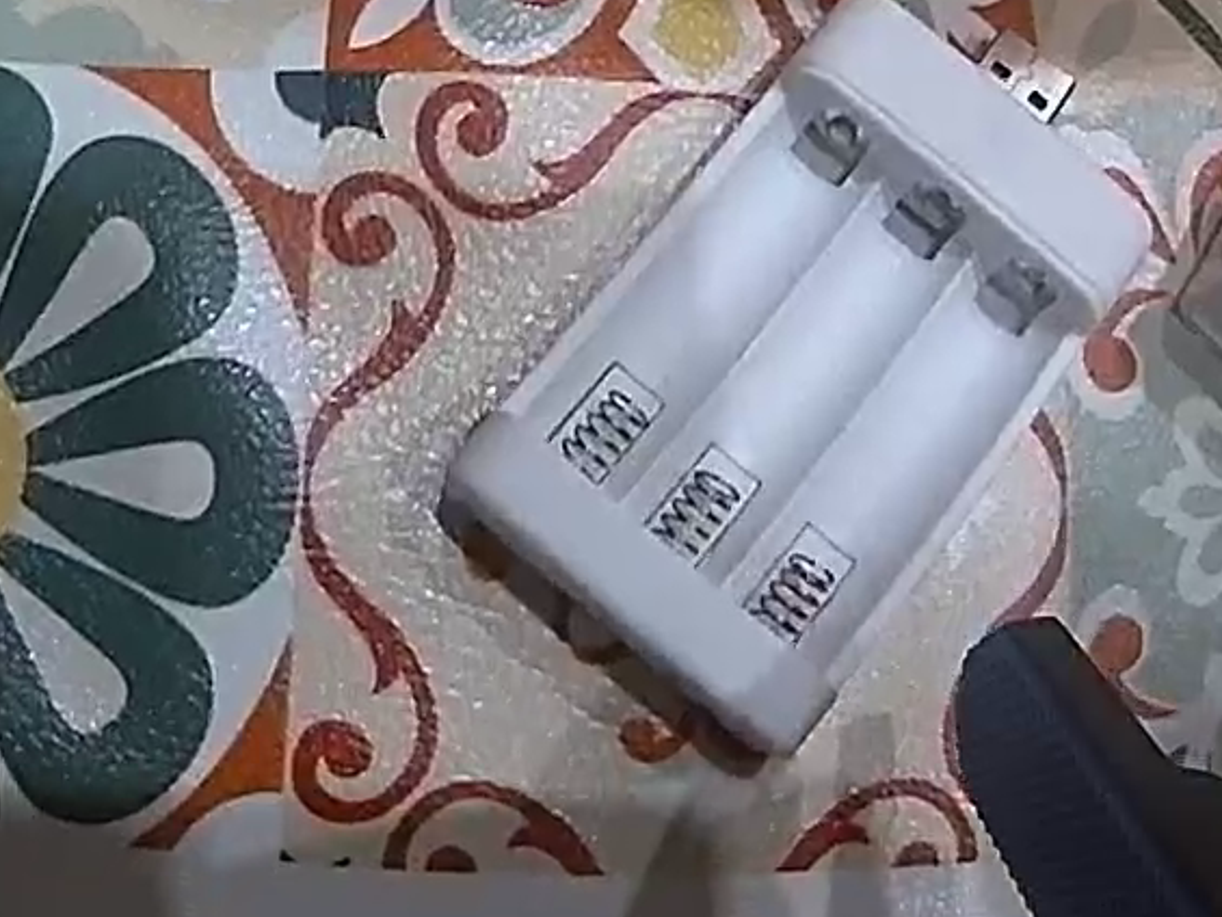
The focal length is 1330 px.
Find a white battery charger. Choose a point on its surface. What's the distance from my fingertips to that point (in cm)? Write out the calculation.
Where the fingertips would meet: at (432, 608), depth ~ 13.1 cm
White battery charger: at (755, 435), depth ~ 14.1 cm
Forward = object depth - fingertip depth = 14.1 - 13.1 = 1.0 cm
Right of the fingertips ~ 3.5 cm
Down from the fingertips ~ -1.6 cm
Distance = sqrt(forward**2 + right**2 + down**2) = sqrt(1.0**2 + 3.5**2 + (-1.6)**2) = 4.0 cm
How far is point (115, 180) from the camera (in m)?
0.157
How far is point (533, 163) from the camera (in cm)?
15.7
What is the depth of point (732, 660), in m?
0.126
